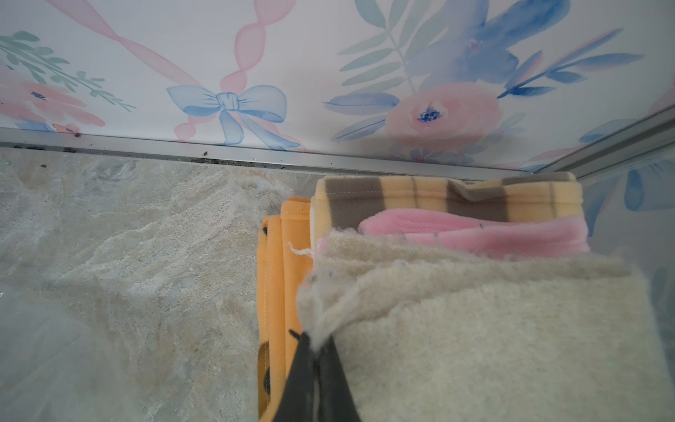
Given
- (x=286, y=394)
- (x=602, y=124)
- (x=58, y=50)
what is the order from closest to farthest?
(x=286, y=394) < (x=58, y=50) < (x=602, y=124)

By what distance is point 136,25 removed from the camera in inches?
8.48

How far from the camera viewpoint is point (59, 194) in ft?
1.077

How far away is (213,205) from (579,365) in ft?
1.232

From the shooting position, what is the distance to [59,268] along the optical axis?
0.303 m

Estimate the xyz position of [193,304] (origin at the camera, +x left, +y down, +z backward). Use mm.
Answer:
(168, 113, -307)

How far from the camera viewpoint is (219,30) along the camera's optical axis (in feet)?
0.712

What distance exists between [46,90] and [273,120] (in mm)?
270

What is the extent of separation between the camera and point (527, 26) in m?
0.202

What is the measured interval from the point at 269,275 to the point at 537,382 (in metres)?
0.247

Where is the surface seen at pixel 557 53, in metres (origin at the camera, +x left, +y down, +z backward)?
(-0.223, -0.139, -0.224)

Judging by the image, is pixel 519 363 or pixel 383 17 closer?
pixel 519 363

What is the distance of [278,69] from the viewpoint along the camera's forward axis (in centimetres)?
25.2

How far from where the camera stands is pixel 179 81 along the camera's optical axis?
0.887 feet

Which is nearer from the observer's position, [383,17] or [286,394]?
[286,394]

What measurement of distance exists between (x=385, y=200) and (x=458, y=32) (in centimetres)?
15.4

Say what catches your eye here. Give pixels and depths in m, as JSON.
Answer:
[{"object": "pink blanket", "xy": [475, 230], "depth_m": 0.184}, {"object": "orange blanket", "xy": [285, 256], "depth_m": 0.289}, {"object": "yellow-and-grey checked blanket", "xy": [438, 197], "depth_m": 0.258}, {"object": "cream blanket", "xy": [475, 329], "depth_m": 0.109}]

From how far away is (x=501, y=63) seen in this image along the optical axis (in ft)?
0.771
